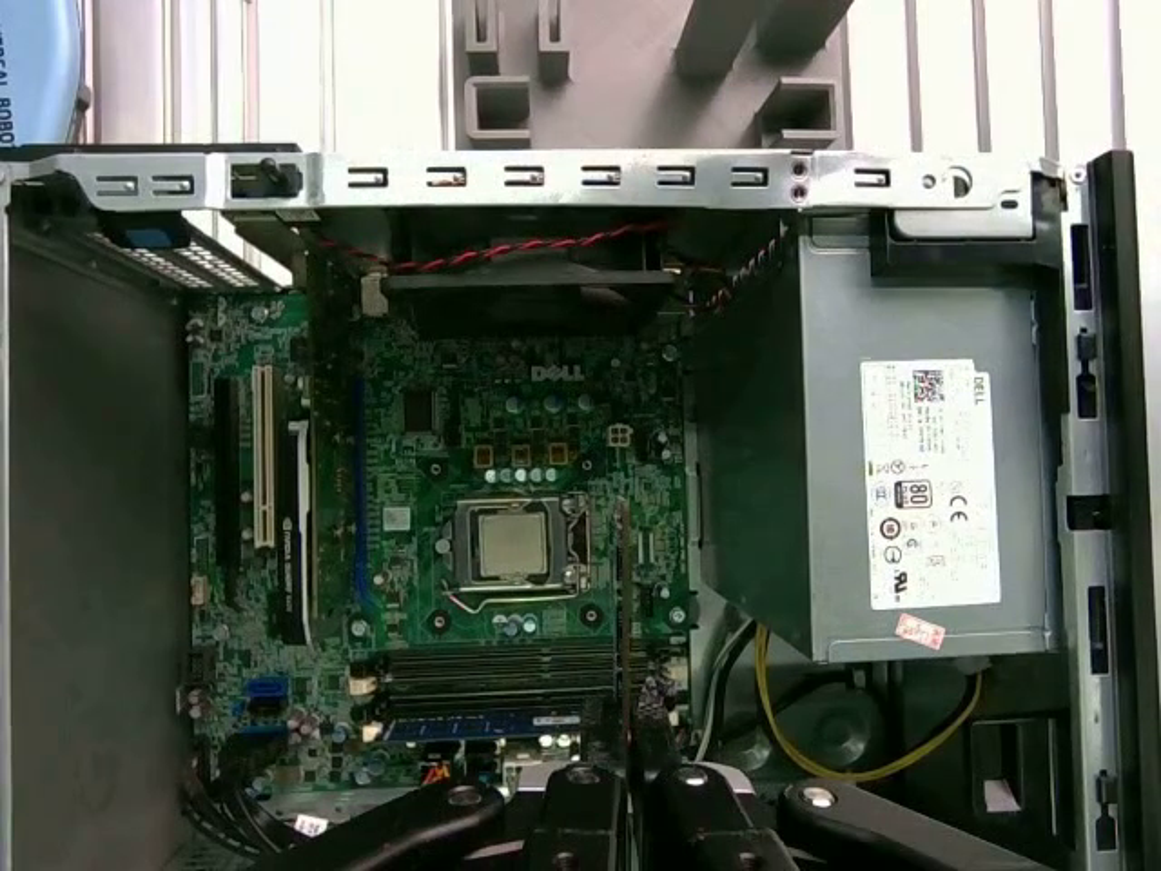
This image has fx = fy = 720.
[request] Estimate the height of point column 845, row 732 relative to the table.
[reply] 0.0 in
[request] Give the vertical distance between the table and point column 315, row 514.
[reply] 3.2 in
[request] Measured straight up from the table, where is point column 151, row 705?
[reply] 1.7 in
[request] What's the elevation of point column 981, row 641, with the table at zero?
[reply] 6.0 in
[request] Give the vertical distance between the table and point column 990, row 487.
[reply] 6.0 in
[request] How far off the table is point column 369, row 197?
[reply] 6.6 in
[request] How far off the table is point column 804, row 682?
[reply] 0.0 in
